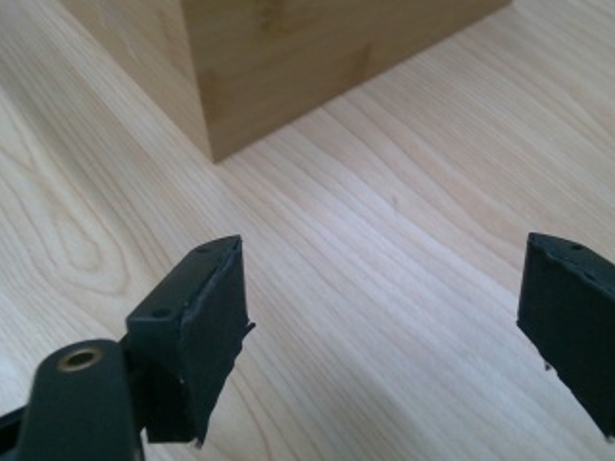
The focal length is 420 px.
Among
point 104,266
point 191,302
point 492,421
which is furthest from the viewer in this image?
point 104,266

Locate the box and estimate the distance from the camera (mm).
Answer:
(256, 58), 152 mm

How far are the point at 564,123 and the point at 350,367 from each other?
171 mm

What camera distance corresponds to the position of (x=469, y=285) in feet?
0.515

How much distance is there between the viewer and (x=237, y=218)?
0.548ft

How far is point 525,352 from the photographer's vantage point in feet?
0.474

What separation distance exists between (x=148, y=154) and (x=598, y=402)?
172 millimetres

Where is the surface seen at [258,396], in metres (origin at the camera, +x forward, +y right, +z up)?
(0.134, -0.015, -0.053)

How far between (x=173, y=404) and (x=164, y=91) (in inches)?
5.50

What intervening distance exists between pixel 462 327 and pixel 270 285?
72 mm

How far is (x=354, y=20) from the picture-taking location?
172 mm

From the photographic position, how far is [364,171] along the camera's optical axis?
182 mm

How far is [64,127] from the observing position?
0.184 meters

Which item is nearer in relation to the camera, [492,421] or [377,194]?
[492,421]

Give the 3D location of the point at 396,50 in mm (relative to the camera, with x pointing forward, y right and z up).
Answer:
(210, 46, 92)

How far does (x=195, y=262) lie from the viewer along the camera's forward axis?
0.087 meters

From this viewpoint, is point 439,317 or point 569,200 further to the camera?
point 569,200

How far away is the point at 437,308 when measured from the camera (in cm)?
15.2
